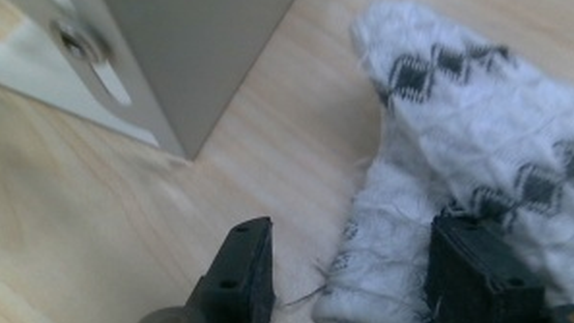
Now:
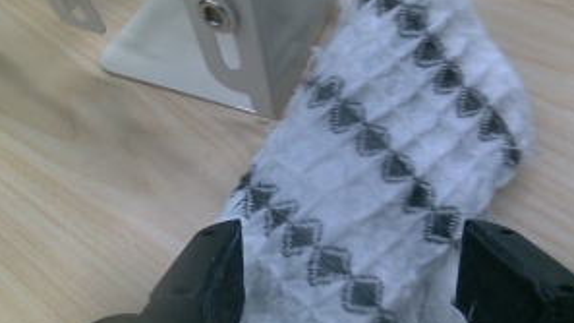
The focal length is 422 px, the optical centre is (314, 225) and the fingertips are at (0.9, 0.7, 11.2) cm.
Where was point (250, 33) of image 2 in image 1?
[130, 68]
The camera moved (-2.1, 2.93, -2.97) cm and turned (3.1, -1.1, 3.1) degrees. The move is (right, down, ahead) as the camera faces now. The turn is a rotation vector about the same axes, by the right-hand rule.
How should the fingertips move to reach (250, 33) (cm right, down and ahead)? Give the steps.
Match in image 1: (130, 68)
Lens distortion: small
With the camera's turn undone = (130, 68) rotated by (-3.1, 1.1, -3.1) degrees = (135, 104)
Disparity in x = 135 − 250 = -115 px
Pixels from centre = 135 − 314 = -179 px
Depth = (focal length × move right − pixels from centre × move ahead) ÷ disparity = (422 × (-2.1) − (-179) × (-2.97)) ÷ (-115) = (-886.2 − 531.63) ÷ (-115) = -1417.83 ÷ (-115) = 12.3 cm
Right of the camera = (x − centre x) × depth ÷ focal length = (250 − 314) × 12.3 ÷ 422 = -1.9 cm
Down from the camera = (y − centre y) × depth ÷ focal length = (33 − 225) × 12.3 ÷ 422 = -5.6 cm
Offset = (right, down, depth) − fingertips = (-1.9, -5.6, 12.3) − (0.9, 0.7, 11.2) = (-2.8, -6.3, 1.1) cm
Would closing now pinch that exact spot? no
